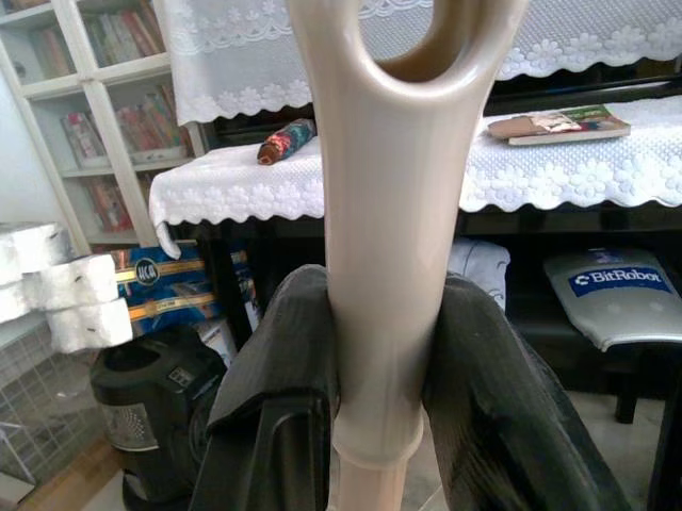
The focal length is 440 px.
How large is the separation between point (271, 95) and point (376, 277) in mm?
1008

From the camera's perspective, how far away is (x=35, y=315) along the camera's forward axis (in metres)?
0.99

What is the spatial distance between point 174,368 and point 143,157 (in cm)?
84.2

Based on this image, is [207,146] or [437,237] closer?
[437,237]

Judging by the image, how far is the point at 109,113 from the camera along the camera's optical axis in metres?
1.32

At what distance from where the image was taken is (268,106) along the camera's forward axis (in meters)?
1.00

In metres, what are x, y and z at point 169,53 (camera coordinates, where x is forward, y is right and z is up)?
(1.016, -0.414, 0.474)

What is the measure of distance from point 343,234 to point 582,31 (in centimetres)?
92.9

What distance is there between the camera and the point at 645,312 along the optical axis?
2.107 feet

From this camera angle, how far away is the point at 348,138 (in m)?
0.06

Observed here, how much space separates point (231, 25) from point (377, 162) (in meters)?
1.06

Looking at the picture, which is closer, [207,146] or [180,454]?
[180,454]

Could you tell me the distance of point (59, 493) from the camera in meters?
0.97

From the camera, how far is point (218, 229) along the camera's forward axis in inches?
35.03

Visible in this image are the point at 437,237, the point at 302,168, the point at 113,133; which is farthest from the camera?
the point at 113,133

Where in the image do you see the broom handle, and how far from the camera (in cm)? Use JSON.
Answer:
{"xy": [388, 245], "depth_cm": 6.5}

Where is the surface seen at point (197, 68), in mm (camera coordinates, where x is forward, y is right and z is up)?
(1015, -348, 439)

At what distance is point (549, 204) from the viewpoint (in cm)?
65.7

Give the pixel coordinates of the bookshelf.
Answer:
[96,149]
